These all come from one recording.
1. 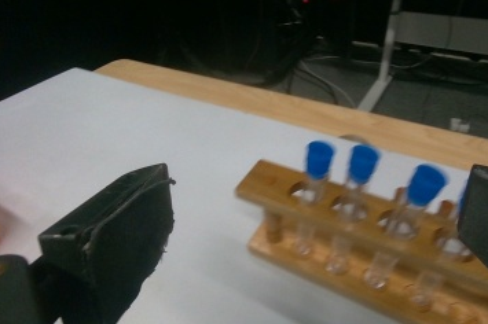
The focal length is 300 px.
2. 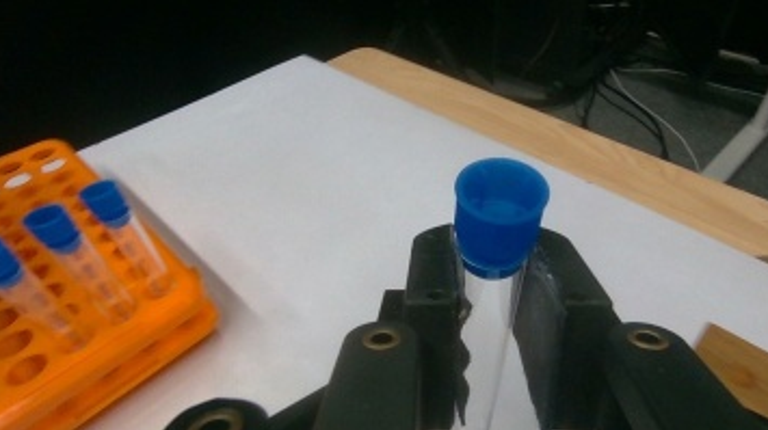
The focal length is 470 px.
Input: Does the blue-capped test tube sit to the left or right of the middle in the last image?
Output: left
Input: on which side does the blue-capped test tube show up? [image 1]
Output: right
